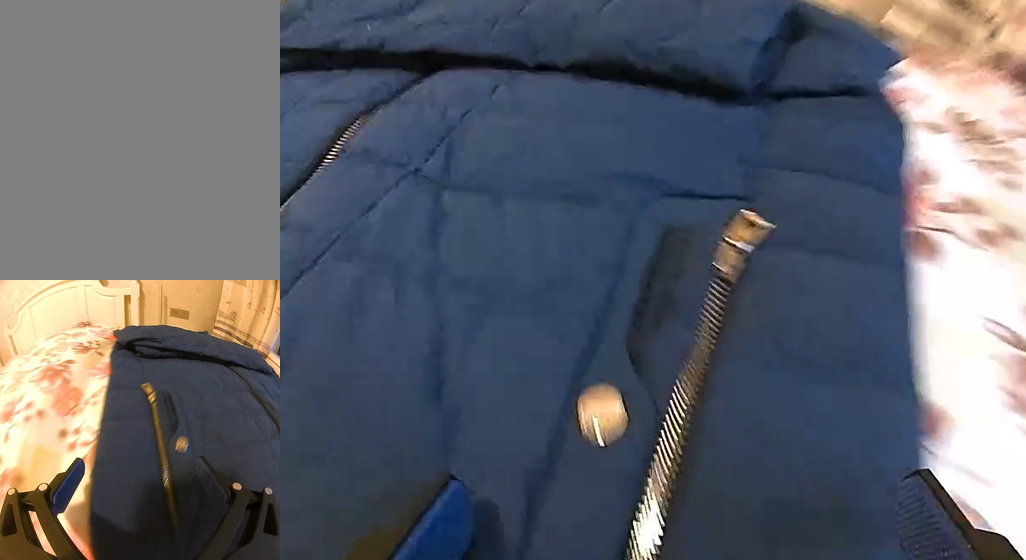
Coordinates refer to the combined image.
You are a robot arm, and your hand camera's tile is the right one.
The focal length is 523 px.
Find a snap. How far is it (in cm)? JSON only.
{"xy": [602, 416], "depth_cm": 13.6}
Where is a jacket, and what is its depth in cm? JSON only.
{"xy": [443, 248], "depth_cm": 16.2}
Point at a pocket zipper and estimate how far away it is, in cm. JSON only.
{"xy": [674, 437], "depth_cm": 13.5}
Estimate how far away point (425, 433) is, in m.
0.125
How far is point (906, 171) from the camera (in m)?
0.218
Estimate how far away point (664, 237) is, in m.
0.177
